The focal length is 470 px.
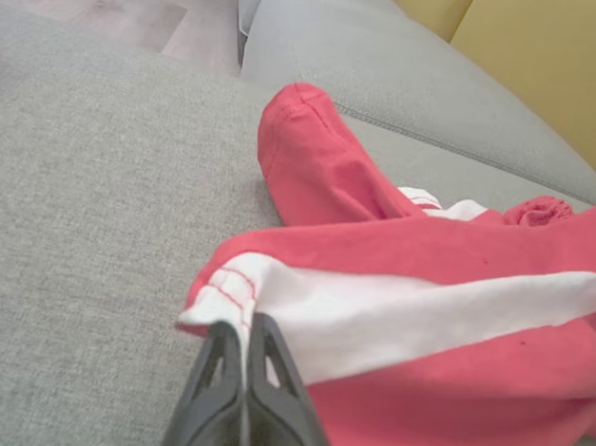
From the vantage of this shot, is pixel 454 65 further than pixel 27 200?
Yes

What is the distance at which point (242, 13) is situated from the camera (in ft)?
6.208

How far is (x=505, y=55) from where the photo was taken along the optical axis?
1319mm

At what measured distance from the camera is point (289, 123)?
211 millimetres

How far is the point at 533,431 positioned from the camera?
14.5 cm

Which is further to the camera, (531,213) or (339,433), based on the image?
(531,213)

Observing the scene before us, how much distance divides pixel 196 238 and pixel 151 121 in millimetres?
98

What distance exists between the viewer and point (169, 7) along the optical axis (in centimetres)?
212.4

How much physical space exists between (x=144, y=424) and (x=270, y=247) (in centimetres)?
6.2

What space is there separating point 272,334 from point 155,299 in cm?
7.8

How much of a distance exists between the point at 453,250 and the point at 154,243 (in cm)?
10.9

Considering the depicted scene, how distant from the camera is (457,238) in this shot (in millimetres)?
170

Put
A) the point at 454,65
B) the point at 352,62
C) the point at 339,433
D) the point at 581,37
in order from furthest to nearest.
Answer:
1. the point at 581,37
2. the point at 454,65
3. the point at 352,62
4. the point at 339,433

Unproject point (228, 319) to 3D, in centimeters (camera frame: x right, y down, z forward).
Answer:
(-1.5, 2.1, 9.7)

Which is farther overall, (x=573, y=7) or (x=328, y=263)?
(x=573, y=7)

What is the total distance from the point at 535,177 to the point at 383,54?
30.2cm

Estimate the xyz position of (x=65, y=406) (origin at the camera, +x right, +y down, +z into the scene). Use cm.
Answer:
(-6.4, 5.1, 11.7)

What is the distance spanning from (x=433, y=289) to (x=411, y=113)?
549 mm

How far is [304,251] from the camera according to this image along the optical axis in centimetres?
13.6

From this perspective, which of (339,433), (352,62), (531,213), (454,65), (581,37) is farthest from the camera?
(581,37)

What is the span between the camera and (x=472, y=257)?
0.556ft

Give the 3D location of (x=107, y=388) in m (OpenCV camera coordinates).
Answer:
(-0.055, 0.048, 0.126)

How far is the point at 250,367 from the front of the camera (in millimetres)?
83
